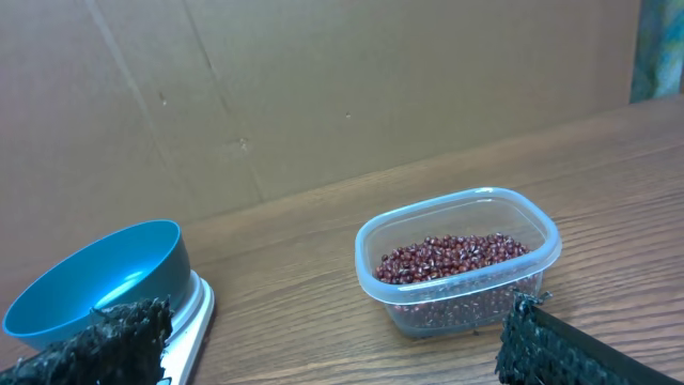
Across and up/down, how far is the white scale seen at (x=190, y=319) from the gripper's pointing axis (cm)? Left by 15.6 centimeters; down by 19.9 centimeters.
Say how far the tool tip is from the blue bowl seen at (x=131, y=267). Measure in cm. Approximately 42.5 centimeters.
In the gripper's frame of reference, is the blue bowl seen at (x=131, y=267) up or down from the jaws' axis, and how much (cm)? Down by 19.3 centimeters.
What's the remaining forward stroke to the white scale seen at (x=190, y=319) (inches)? Approximately 7.8 inches.
